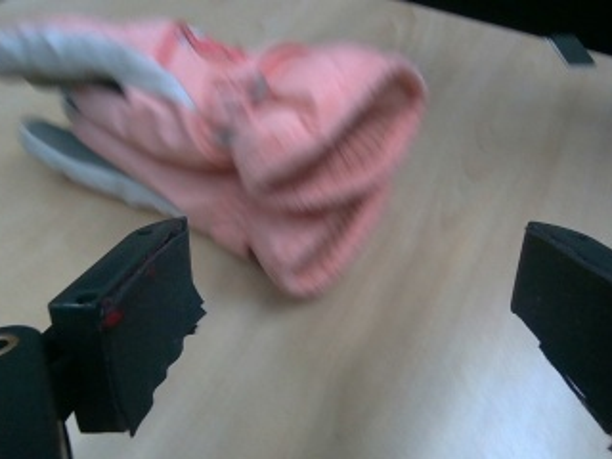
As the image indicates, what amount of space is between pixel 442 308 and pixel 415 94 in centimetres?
10.5

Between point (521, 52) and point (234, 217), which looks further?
point (521, 52)

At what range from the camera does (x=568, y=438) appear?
6.71 inches

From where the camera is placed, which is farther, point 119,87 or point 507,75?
point 507,75

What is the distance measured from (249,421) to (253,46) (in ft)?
0.987

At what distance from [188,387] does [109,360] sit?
135mm

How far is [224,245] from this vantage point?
22.1 centimetres

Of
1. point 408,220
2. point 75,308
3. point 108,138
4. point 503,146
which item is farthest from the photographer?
point 503,146

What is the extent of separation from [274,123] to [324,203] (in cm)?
3.9

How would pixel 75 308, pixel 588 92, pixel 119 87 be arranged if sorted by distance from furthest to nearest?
pixel 588 92
pixel 119 87
pixel 75 308

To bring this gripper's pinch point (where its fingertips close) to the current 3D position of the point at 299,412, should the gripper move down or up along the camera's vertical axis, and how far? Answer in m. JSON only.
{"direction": "down", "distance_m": 0.072}

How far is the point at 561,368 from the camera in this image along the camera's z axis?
0.079 meters

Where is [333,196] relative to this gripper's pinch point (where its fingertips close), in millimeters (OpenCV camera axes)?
(-1, -21, 57)

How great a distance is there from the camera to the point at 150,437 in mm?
175

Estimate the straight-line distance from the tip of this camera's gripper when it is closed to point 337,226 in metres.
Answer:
0.081

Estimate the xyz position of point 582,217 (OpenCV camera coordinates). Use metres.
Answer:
(0.163, -0.007, 0.240)

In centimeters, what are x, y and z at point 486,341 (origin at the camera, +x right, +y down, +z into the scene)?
(8.7, 5.4, 19.7)

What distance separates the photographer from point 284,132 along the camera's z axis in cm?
15.0

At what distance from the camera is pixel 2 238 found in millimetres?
239

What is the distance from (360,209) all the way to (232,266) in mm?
77

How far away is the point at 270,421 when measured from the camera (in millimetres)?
177

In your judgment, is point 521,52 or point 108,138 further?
point 521,52

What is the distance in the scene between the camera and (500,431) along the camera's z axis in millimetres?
173

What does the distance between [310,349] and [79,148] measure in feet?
0.573

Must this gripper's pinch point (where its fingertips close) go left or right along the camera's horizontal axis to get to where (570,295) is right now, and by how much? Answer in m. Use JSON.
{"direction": "right", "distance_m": 0.037}

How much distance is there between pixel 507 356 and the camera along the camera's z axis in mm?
192

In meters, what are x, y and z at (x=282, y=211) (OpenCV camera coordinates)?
(-0.010, -0.008, 0.173)
